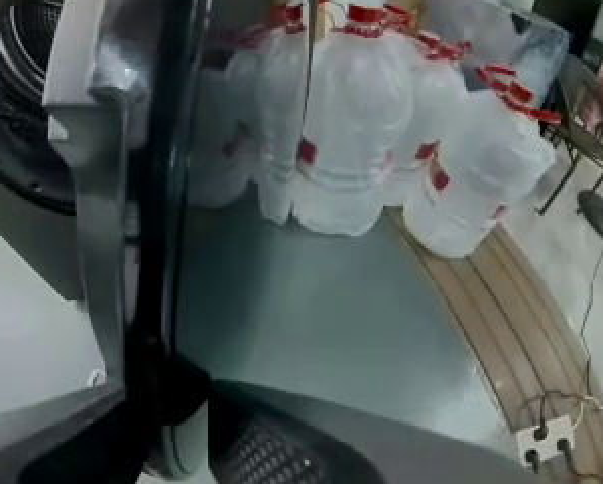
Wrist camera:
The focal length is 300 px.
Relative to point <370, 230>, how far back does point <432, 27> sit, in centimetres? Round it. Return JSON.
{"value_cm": 44}
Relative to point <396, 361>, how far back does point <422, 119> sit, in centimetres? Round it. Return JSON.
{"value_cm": 16}
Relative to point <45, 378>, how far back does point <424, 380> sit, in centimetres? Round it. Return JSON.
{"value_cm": 21}
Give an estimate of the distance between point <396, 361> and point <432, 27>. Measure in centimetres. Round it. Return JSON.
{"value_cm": 149}
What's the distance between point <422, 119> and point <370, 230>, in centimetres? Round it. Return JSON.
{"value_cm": 34}
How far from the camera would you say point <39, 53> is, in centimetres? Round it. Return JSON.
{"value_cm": 25}
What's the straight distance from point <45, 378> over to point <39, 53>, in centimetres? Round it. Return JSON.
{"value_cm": 66}
